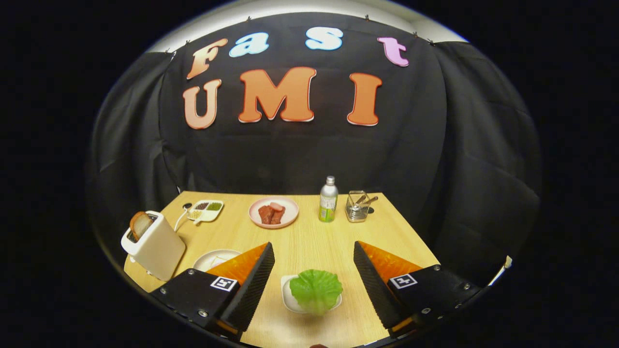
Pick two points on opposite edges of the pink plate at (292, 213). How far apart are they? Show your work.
True size: about 20.5 cm
Opposite edges: (248, 212), (298, 212)
Apparent size = 298 - 248 = 50 px
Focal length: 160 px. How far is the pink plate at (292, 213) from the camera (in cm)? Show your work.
Distance = focal length * true size / apparent size = 160 * 20.5 / 50 = 65.6 cm
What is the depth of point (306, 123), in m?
0.674
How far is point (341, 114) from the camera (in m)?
0.651
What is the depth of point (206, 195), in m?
0.715
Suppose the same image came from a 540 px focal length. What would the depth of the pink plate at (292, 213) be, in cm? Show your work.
Distance = focal length * true size / apparent size = 540 * 20.5 / 50 = 221.4 cm
